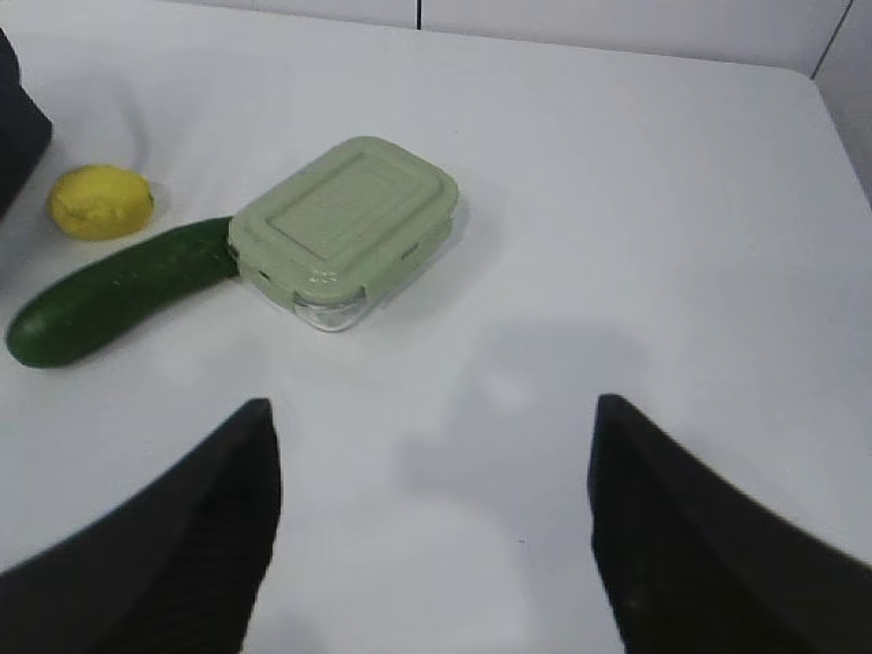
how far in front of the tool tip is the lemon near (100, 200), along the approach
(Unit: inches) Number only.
13.6

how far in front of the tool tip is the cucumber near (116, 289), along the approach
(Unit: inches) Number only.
10.8

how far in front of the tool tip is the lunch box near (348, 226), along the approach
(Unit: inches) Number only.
11.7

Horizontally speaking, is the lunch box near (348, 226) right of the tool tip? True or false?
false

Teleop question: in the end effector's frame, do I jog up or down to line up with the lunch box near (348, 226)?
down

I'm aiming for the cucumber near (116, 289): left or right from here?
left

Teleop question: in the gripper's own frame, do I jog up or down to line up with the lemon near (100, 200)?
down

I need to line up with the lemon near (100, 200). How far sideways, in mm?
left by 216

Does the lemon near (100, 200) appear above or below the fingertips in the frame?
above

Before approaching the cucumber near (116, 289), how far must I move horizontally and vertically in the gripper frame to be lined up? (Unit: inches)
left by 7.3, down by 3.4

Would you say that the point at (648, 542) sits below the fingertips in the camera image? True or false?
true

